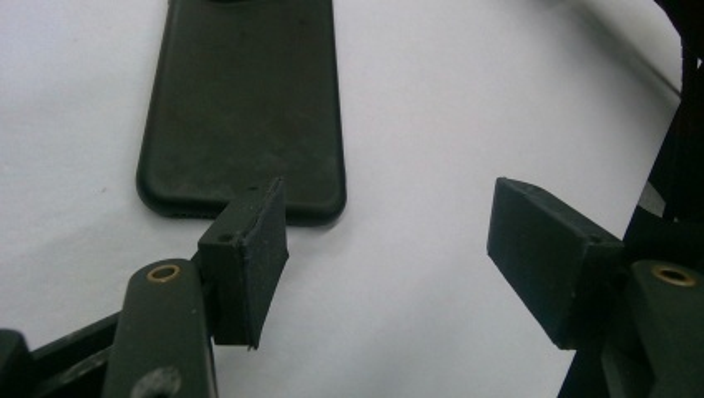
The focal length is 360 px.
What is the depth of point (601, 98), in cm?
29.2
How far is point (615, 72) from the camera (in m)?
0.320
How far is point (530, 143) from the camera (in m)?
0.231
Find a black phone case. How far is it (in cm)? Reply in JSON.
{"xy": [243, 128], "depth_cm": 14.4}
